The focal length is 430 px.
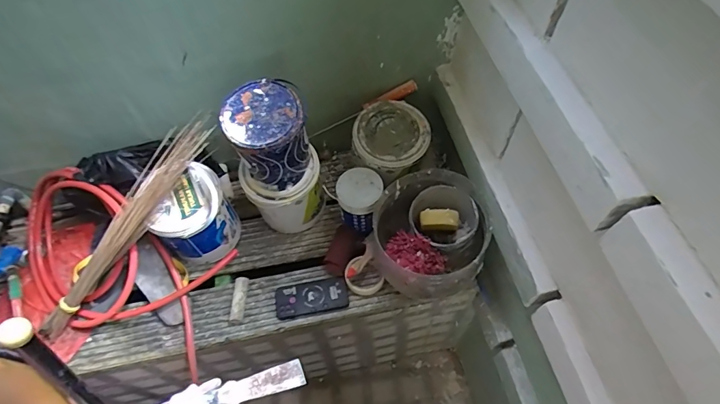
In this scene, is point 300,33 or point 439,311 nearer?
point 300,33

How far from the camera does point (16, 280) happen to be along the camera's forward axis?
0.902 metres

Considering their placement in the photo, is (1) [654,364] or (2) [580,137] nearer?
(2) [580,137]

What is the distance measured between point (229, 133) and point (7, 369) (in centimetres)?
51.3

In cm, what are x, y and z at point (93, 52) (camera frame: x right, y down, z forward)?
(-52.4, -29.5, 83.9)

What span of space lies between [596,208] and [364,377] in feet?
3.526

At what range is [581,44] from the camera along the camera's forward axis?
22.43 inches

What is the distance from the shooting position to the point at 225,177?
1.117 metres

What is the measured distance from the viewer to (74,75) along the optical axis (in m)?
0.866

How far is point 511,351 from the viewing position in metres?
0.939

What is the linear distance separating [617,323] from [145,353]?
0.913 metres

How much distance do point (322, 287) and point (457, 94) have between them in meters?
0.557

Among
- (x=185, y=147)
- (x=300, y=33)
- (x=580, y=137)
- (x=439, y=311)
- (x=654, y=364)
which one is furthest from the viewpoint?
(x=439, y=311)

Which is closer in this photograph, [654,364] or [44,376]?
[654,364]

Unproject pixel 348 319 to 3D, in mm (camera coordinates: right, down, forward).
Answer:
(-28, 272, 989)

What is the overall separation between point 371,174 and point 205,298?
48.8cm

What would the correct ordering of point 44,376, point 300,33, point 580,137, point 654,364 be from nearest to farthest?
point 580,137 → point 654,364 → point 44,376 → point 300,33

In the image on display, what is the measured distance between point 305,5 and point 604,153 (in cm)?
66.8

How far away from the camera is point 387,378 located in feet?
4.557

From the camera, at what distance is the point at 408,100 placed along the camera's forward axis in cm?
107.4

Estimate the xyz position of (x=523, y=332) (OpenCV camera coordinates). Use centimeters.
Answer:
(35.4, 28.3, 92.1)

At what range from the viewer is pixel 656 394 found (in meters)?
0.586

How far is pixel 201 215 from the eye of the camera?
0.900 meters
